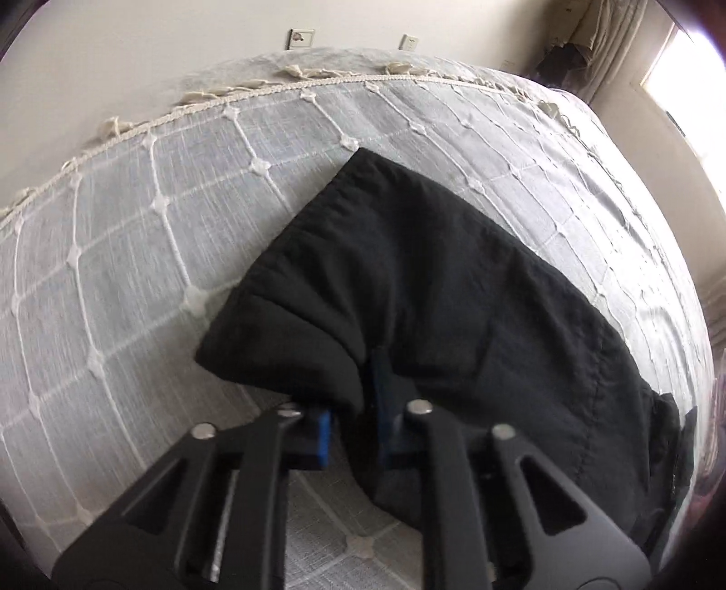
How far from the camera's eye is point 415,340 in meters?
0.124

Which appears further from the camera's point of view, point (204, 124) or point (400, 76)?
point (400, 76)

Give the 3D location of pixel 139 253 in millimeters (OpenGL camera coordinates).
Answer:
(-112, 18, -114)

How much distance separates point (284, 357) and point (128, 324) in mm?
82

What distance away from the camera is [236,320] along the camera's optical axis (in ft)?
0.334

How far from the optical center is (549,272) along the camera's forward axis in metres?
0.157

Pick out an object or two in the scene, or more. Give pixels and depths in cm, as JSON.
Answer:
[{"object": "sleeve", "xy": [317, 290], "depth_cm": 11.5}]

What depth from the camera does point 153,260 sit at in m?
0.116

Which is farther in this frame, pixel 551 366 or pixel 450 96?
pixel 450 96

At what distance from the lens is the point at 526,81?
0.469 m

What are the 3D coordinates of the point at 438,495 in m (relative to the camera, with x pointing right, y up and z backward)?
(0.018, -0.044, -0.045)

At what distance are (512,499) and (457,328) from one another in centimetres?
9.5

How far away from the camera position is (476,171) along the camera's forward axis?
20.9cm

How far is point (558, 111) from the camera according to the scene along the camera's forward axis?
1.346 ft

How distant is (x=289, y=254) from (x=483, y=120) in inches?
11.63

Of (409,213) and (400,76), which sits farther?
(400,76)

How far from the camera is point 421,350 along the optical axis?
0.402 ft

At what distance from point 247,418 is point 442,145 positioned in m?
0.240
